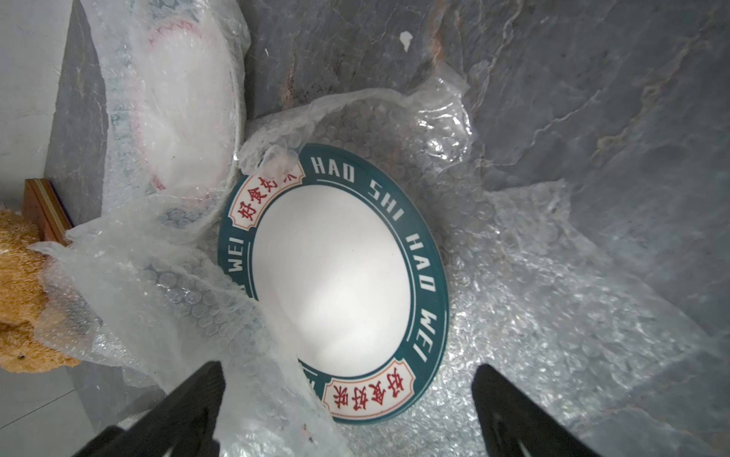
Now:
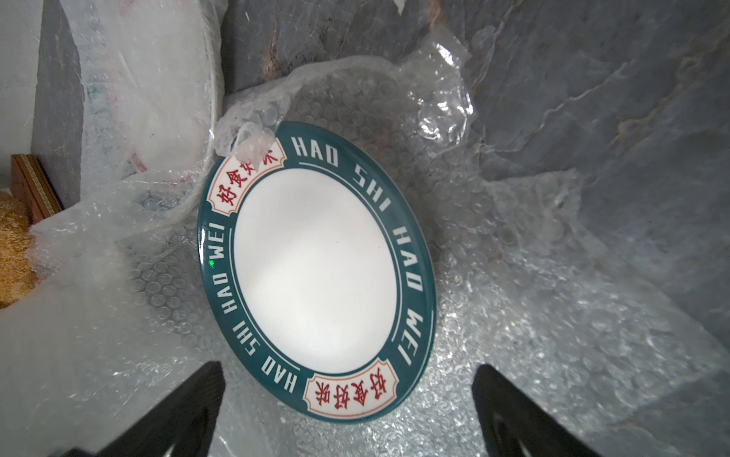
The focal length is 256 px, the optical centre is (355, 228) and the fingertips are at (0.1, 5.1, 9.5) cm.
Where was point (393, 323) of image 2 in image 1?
[408, 323]
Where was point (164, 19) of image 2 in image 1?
[193, 57]
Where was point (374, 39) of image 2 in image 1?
[384, 71]
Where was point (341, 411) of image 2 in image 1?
[360, 412]
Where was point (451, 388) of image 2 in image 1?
[464, 384]
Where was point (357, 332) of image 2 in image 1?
[374, 335]
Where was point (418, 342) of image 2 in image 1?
[433, 340]
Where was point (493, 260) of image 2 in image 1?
[497, 261]
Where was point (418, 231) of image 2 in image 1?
[430, 237]
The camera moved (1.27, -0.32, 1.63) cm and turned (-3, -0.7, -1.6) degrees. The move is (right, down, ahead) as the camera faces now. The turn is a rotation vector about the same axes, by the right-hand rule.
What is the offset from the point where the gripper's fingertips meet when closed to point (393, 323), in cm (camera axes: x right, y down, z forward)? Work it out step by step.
Match in image 1: (408, 323)
Lens distortion: small
With the camera's turn undone = (408, 323) rotated by (3, 0.7, 1.6) degrees = (408, 310)
Shift in x = 408 − 393 = 15 px
Pixels from centre = 408 − 355 = 53 px
Depth = (focal length × move right − pixels from centre × move ahead) / shift = (256 × 1.27 − 53 × 1.63) / 15 = (325.12 − 86.39) / 15 = 238.73 / 15 = 15.9 cm
Right of the camera ≈ 2.4 cm
Down from the camera ≈ 5.5 cm
From the fingertips = (right, down, depth) − fingertips = (2.4, 5.5, 15.9) − (0.1, 5.1, 9.5) = (2.3, 0.4, 6.4) cm
Is that point where the fingertips would close? no
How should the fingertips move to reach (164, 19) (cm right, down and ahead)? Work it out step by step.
Match in image 1: (193, 57)
Lens distortion: small
With the camera's turn undone = (193, 57) rotated by (3, 0.7, 1.6) degrees = (196, 34)
Shift in x = 196 − 164 = 32 px
Pixels from centre = 196 − 355 = -159 px
Depth = (focal length × move right − pixels from centre × move ahead) / shift = (256 × 1.27 − (-159) × 1.63) / 32 = (325.12 − (-259.17)) / 32 = 584.29 / 32 = 18.3 cm
Right of the camera ≈ -13.7 cm
Down from the camera ≈ -14.0 cm
From the fingertips = (right, down, depth) − fingertips = (-13.7, -14.0, 18.3) − (0.1, 5.1, 9.5) = (-13.8, -19.1, 8.8) cm
Is that point where the fingertips would close? no
